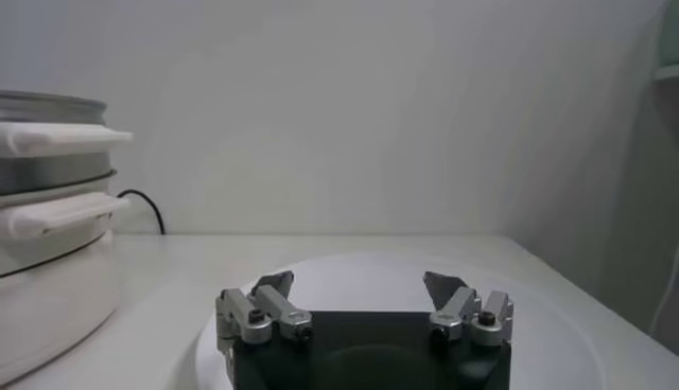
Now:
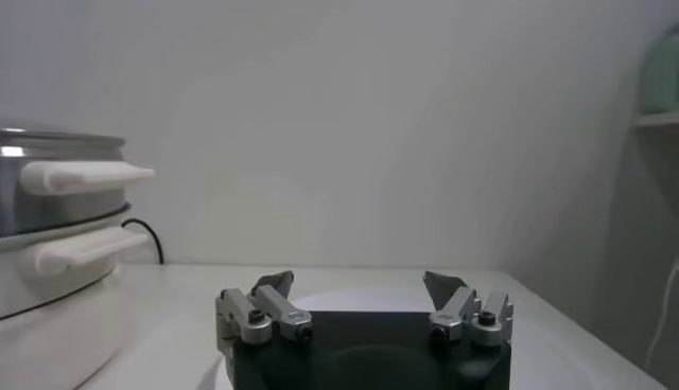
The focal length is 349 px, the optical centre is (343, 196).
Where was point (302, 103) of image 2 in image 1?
[296, 66]
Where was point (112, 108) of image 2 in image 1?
[103, 78]
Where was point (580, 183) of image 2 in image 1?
[590, 145]
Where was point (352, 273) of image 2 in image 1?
[352, 241]
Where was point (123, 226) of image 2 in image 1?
[120, 196]
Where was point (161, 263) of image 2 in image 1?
[161, 234]
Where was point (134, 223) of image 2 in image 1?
[132, 194]
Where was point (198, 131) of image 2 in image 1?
[191, 99]
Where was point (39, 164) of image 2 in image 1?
[4, 125]
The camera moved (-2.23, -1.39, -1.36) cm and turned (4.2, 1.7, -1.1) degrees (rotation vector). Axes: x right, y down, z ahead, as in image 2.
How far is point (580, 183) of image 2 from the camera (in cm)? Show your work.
Match in image 1: (590, 145)
Lens distortion: small
With the camera's turn undone = (590, 145) rotated by (-4.2, -1.7, 1.1) degrees = (574, 176)
Shift in y = 176 - 183 = -7 px, too small to triangulate
Depth by eye ≈ 65.2 cm
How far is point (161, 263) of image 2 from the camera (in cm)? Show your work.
Match in image 1: (161, 234)
Lens distortion: small
With the camera's turn undone = (161, 234) rotated by (-4.2, -1.7, 1.1) degrees = (145, 257)
Shift in x = 145 - 161 = -16 px
Pixels from centre = 145 - 343 = -198 px
Depth = (focal length × move right - pixels from centre × move ahead) / shift = (349 × (-2.23) - (-198) × (-1.36)) / (-16) = (-778.27 - 269.28) / (-16) = -1047.55 / (-16) = 65.5 cm
